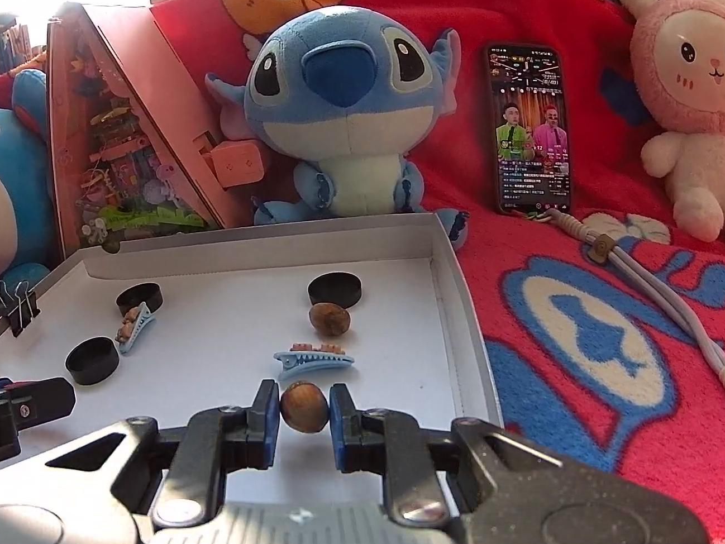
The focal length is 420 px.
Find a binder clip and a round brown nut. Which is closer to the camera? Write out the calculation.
Binder clip: at (20, 304), depth ≈ 25.8 cm
Round brown nut: at (303, 402), depth ≈ 13.6 cm
Comparison: 13.6 < 25.8
Answer: round brown nut
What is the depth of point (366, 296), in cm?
25.5
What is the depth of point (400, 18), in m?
0.316
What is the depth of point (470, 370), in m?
0.166
